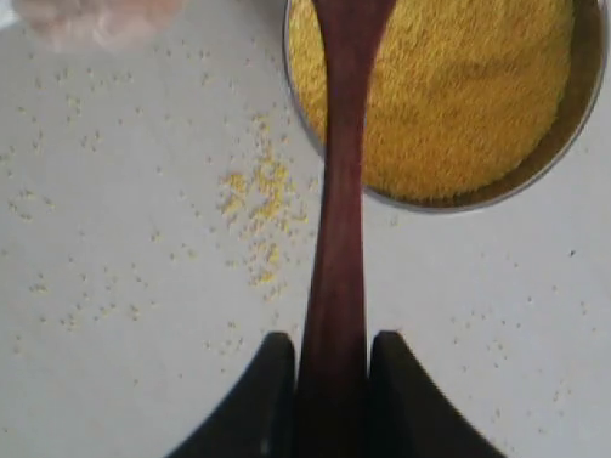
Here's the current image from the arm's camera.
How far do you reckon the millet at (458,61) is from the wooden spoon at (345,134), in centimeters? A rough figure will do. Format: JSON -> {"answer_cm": 19}
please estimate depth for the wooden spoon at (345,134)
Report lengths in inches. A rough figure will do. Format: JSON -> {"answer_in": 4}
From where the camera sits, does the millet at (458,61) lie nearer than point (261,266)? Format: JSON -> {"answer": true}
